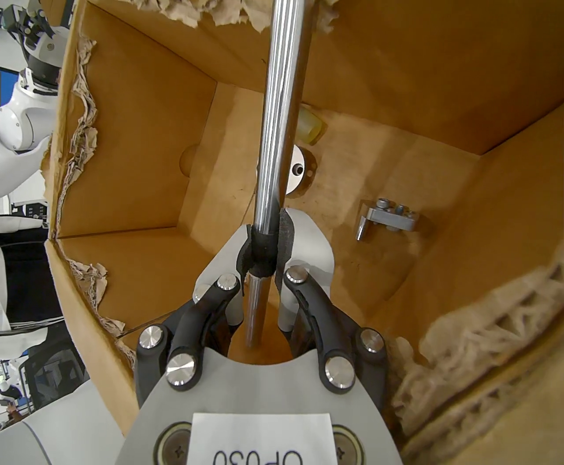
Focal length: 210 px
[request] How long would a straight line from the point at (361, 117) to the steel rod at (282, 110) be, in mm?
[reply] About 138 millimeters.
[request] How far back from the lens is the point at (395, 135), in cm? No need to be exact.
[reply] I'd say 18 centimeters.
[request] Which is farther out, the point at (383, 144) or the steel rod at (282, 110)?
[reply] The point at (383, 144) is deeper.
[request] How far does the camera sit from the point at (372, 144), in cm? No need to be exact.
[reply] Approximately 19 centimeters.
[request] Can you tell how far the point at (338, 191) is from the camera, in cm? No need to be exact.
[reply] Depth: 21 centimeters.
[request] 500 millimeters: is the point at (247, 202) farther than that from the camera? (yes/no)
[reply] No
